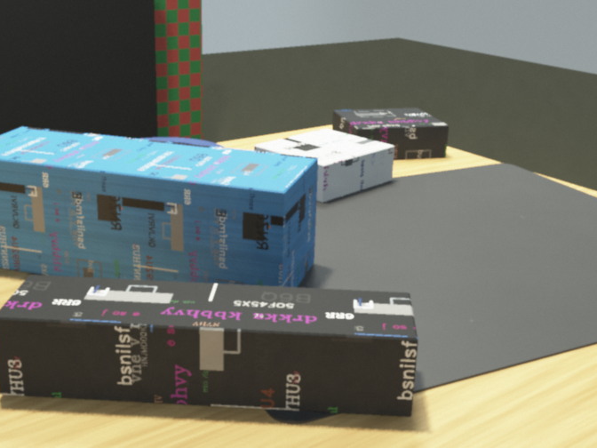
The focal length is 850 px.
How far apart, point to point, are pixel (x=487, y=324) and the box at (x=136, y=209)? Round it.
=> It's about 8in.
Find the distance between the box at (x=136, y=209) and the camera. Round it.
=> Around 18in.
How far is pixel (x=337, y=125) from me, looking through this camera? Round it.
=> It's 31in away.
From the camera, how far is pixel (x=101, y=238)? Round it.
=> 18in, roughly.
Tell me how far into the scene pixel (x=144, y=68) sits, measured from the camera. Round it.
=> 81in from the camera.
